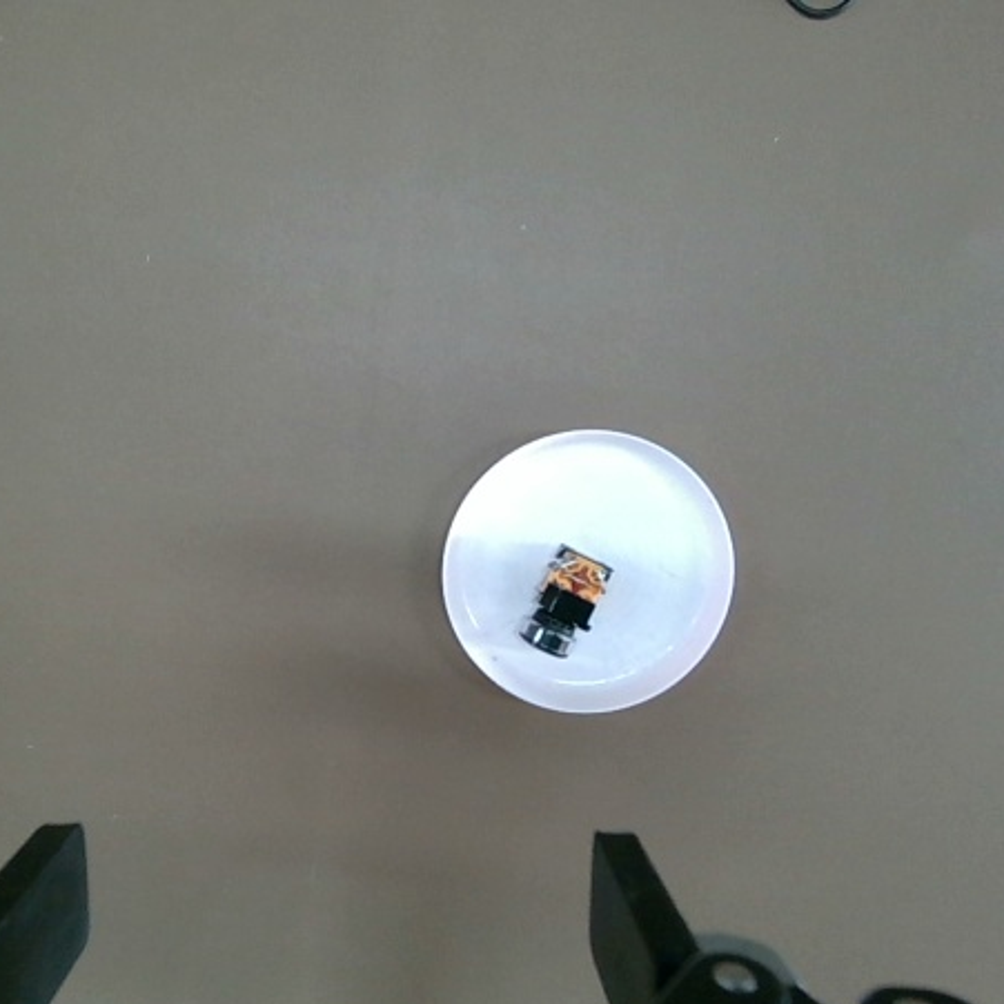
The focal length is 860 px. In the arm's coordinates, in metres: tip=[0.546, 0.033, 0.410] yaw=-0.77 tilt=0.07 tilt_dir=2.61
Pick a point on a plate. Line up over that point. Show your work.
Plate: at (666, 524)
Where the gripper would land: (426, 544)
Error right in the image ≈ 0.155 m
Error up in the image ≈ 0.014 m
Image right, in the arm's axes = (cos(yaw), sin(yaw)) = (cos(-0.77), sin(-0.77)) = (0.718, -0.696)
Image up, in the arm's axes = (-sin(yaw), cos(yaw)) = (0.696, 0.718)
Move = error right * image right + error up * image up = 0.155 * (0.718, -0.696) + 0.014 * (0.696, 0.718) = (0.121, -0.098) m
Target = tip + move = (0.546, 0.033) + (0.121, -0.098) = (0.667, -0.065) m
Distance to move = sqrt(0.121^2 + (-0.098)^2) = 0.156 m
Lined up before moving (within 0.02 m)? 0.156 >= 0.02, so no
